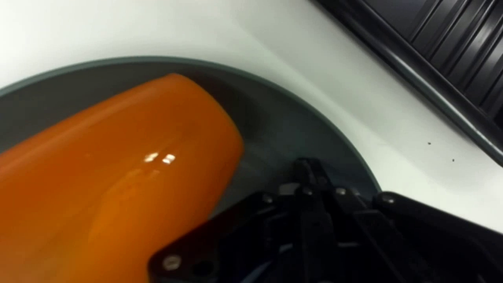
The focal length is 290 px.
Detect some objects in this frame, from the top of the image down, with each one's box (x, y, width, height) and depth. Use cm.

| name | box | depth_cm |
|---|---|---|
| black dish rack | [316, 0, 187, 166] | 19.6 |
| dark gray plate | [0, 57, 380, 155] | 17.1 |

